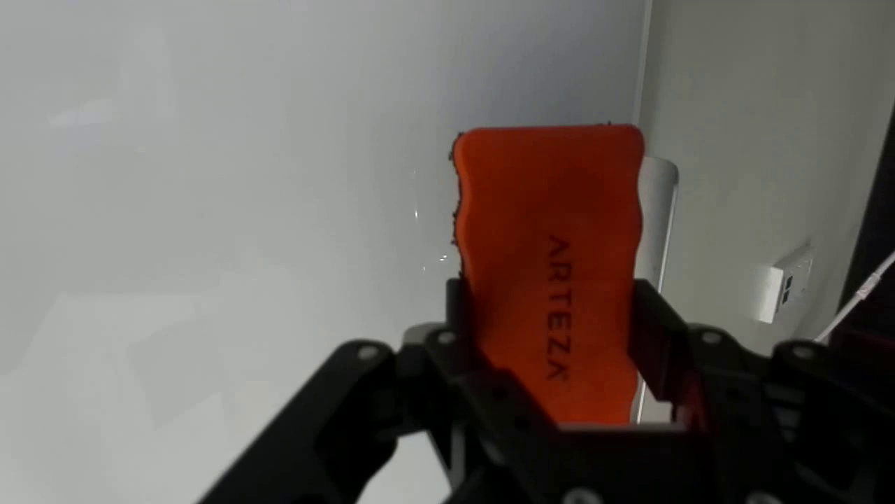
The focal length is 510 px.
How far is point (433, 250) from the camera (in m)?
0.222
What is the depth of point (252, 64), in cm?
15.7
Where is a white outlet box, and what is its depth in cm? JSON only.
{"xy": [782, 287], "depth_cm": 60.6}
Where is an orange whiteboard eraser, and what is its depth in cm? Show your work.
Location: (552, 273)
Edges: (463, 275), (633, 275)
Span in the image = 633 - 463 = 170 px
Real span ≈ 5.2 cm
Distance from the camera = focal length × real span / span in the image = 510 × 5.2 / 170 = 15.6 cm
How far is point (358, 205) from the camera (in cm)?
19.2
